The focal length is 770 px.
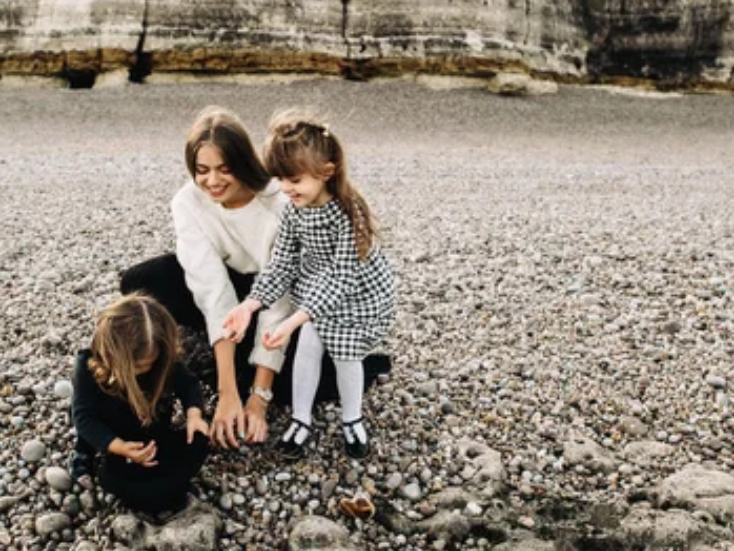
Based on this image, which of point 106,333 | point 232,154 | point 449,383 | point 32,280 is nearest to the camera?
point 106,333

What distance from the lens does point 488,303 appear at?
5.67 m

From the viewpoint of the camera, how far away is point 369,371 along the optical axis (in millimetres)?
3884

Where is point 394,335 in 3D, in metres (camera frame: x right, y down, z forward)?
(0.17, 0.38, 5.01)

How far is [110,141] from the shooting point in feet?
52.4

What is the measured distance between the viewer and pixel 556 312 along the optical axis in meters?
5.55

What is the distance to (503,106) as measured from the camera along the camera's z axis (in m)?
20.7

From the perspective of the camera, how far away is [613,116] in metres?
20.9

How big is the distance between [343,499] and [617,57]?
2442 cm

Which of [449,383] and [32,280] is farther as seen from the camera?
[32,280]

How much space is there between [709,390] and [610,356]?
0.58 m

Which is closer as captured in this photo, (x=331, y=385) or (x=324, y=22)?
(x=331, y=385)

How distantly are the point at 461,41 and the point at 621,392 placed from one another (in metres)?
18.8

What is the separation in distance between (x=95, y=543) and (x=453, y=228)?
588cm

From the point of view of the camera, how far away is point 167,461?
3.13 m

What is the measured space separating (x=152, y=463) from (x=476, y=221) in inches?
242

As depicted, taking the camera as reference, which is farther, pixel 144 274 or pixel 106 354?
pixel 144 274

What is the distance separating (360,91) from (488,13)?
4741mm

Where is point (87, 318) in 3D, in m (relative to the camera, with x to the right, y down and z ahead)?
(-1.80, 0.28, 4.81)

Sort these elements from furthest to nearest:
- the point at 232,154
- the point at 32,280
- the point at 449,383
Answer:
the point at 32,280, the point at 449,383, the point at 232,154

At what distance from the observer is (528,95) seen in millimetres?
21979

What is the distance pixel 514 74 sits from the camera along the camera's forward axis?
22.0 meters

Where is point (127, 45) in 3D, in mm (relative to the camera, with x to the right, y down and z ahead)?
(-6552, -6302, 20233)
